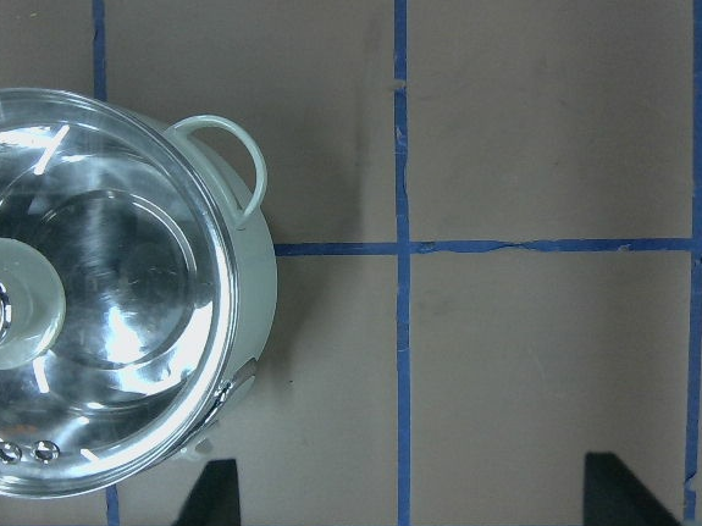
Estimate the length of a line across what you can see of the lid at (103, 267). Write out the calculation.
Actual size ≈ 23.0 cm
Opposite edges: (103, 104), (103, 485)
Size in pixels = 485 - 104 = 381 px
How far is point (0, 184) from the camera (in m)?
0.388
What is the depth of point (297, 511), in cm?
47.0
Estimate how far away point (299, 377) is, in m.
0.464
